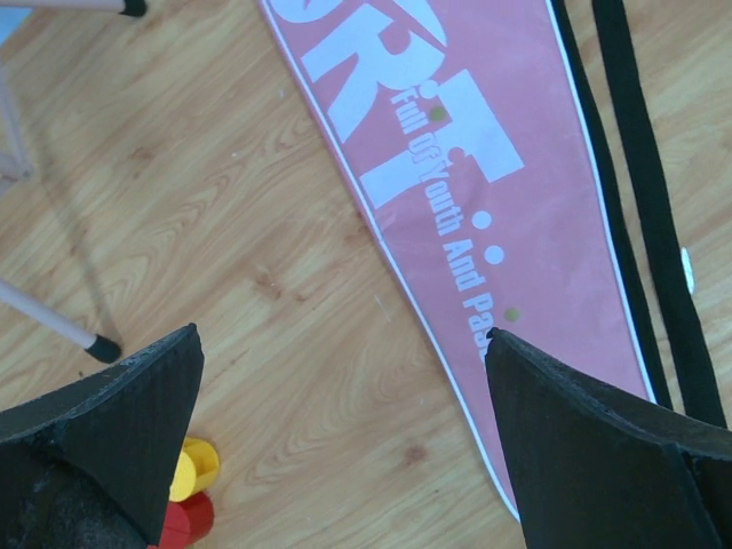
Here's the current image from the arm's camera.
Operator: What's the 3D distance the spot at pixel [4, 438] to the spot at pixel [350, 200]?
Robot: About 0.328 m.
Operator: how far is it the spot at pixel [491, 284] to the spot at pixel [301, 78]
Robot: About 0.220 m.
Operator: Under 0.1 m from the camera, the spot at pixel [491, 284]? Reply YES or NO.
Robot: NO.
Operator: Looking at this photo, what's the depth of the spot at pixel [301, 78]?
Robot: About 0.388 m.
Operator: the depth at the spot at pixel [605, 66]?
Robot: About 0.339 m.
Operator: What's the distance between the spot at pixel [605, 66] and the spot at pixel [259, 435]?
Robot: About 0.362 m.
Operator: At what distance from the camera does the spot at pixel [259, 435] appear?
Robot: About 0.376 m.
